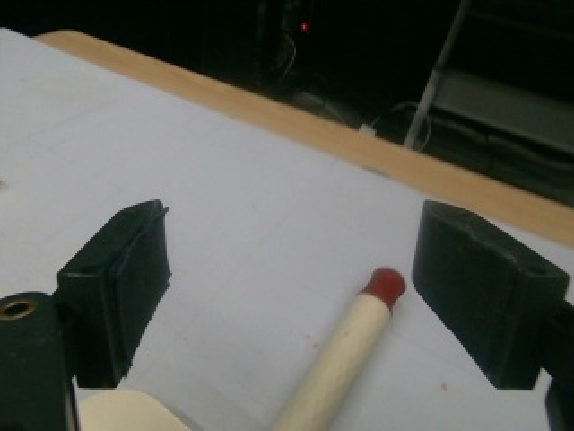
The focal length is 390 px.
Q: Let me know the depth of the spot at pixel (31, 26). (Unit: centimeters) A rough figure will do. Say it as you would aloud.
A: one hundred one centimetres
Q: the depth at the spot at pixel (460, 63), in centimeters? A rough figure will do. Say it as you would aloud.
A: one hundred forty-three centimetres
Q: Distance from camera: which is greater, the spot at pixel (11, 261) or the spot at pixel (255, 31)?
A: the spot at pixel (255, 31)
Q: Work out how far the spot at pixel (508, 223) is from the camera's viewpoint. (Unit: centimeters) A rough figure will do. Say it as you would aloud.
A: thirty-six centimetres
